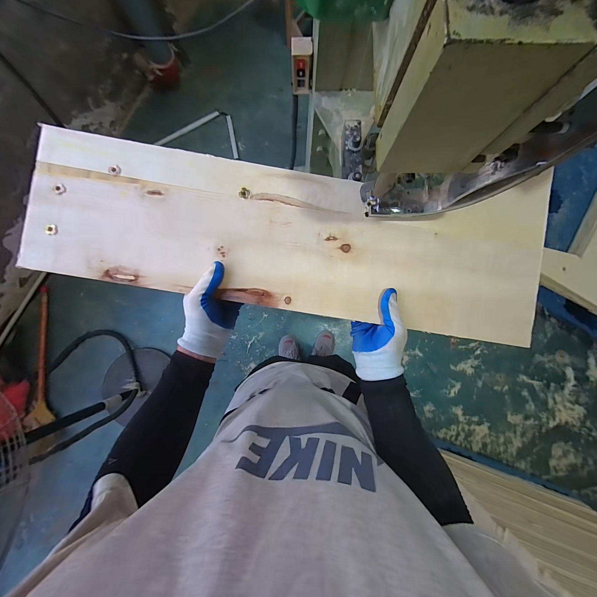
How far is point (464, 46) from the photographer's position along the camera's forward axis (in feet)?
0.454

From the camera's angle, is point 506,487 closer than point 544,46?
No

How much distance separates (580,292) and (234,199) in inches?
64.61

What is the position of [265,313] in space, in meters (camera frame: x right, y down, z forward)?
(-0.175, 0.083, 1.415)

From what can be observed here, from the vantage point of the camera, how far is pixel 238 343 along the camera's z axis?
1.406 metres

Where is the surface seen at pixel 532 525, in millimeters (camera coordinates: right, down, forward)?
(726, 705, 815)

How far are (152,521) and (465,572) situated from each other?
0.244 meters

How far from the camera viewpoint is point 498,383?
1.374m

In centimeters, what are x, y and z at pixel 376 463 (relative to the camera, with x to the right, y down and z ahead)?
(9.2, 19.3, 30.8)

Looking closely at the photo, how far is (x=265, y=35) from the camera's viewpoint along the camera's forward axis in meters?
1.397

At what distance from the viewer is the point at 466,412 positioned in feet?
4.501

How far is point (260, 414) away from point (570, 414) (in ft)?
6.043

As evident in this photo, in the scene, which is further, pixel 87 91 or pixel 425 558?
pixel 87 91

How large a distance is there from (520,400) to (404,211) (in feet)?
5.066

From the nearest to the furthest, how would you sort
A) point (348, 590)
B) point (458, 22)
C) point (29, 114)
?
point (458, 22), point (348, 590), point (29, 114)

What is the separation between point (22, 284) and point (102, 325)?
18.38 inches

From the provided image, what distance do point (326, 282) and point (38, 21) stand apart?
5.069 ft

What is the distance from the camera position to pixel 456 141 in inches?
8.42

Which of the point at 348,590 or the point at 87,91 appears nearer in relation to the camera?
the point at 348,590

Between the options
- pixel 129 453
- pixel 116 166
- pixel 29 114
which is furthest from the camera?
pixel 29 114

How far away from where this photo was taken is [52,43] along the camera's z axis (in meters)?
1.053

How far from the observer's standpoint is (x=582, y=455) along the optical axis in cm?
135.8

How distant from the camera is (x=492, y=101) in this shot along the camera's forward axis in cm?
17.5
